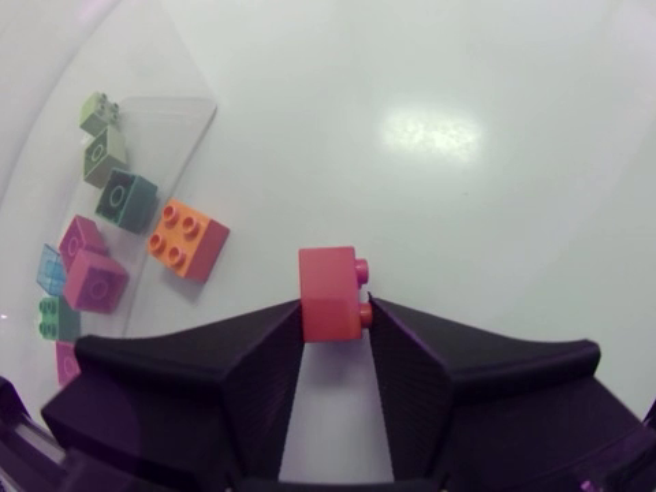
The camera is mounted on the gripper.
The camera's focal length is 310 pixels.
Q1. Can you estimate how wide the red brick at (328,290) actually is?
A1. Roughly 1.9 centimeters

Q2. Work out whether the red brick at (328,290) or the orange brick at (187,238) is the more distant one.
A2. The orange brick

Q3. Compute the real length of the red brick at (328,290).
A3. Roughly 3.0 centimeters

